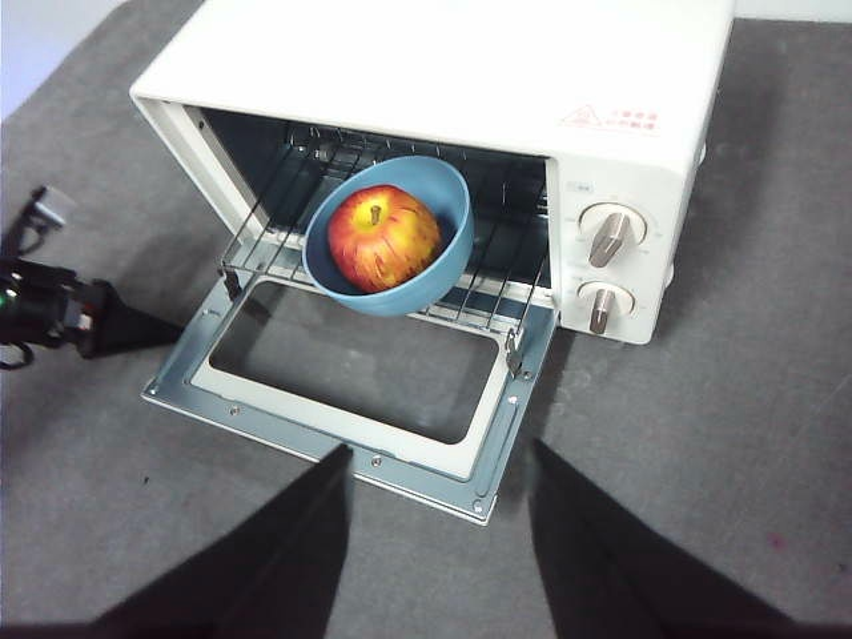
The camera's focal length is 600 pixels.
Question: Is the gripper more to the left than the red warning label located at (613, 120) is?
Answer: yes

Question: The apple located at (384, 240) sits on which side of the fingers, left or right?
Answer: left

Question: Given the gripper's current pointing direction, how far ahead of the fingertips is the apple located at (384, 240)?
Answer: 27.4 cm

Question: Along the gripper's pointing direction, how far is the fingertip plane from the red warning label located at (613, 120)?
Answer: 21.8 cm

